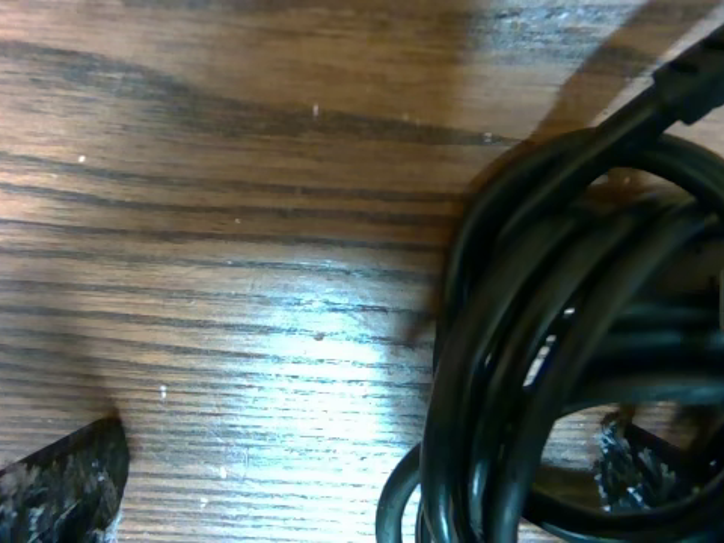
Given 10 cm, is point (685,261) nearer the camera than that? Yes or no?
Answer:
yes
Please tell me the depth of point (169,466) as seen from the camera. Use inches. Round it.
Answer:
4 in
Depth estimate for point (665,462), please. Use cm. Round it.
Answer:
8 cm
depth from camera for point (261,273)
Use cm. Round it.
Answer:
8 cm
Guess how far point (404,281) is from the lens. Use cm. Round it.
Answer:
8 cm
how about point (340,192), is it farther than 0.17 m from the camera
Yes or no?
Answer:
no
